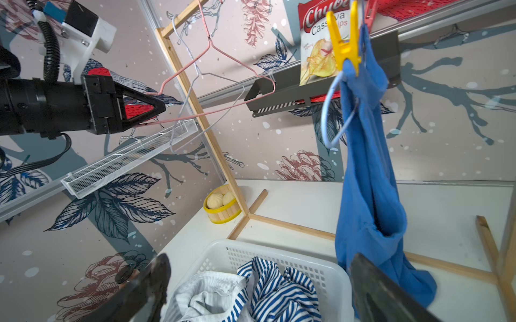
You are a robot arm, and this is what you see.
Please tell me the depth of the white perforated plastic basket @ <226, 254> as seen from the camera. The camera is 48.1 cm from the white perforated plastic basket @ <226, 254>.
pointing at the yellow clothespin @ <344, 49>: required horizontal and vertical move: Go 6.9 cm right and 9.7 cm up.
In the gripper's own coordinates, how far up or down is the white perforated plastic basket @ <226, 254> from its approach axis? In the tool frame, the vertical correction needed to align with the white perforated plastic basket @ <226, 254> is 33.9 cm down.
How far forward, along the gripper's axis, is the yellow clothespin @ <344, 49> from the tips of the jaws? About 10.8 cm.
